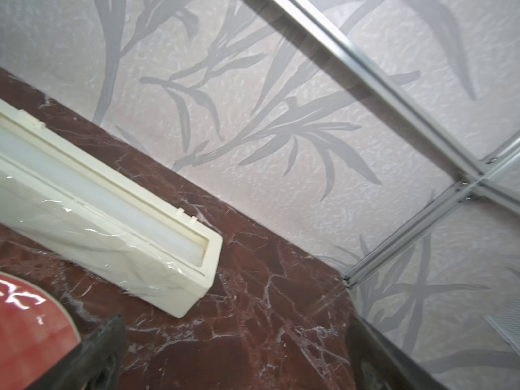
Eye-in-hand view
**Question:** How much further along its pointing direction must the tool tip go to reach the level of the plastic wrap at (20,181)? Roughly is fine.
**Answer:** Still 0.14 metres.

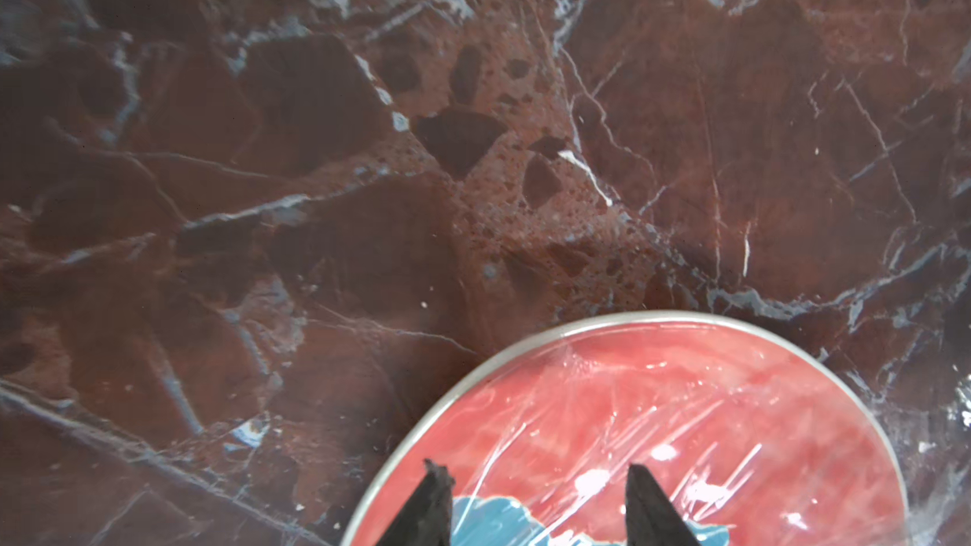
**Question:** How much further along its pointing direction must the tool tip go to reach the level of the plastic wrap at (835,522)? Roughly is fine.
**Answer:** Still 0.04 metres.

